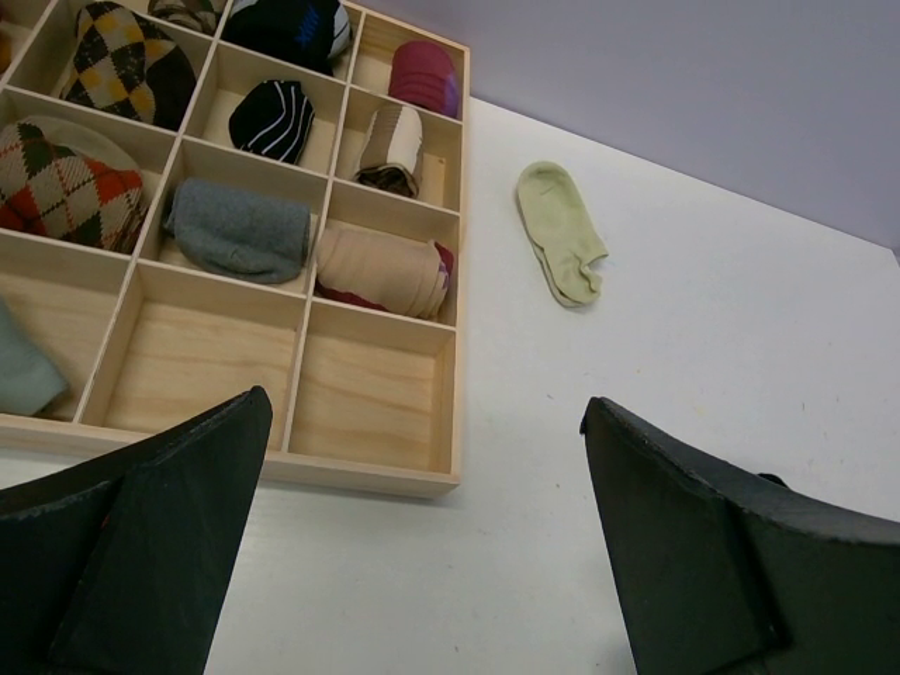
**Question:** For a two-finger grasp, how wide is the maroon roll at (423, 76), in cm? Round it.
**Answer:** about 6 cm

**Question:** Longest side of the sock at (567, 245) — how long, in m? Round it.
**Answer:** about 0.15 m

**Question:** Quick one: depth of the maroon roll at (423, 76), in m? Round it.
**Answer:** about 0.50 m

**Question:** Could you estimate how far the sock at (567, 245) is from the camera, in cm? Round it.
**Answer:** about 54 cm

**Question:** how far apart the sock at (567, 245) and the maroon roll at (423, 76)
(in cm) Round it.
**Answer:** about 21 cm

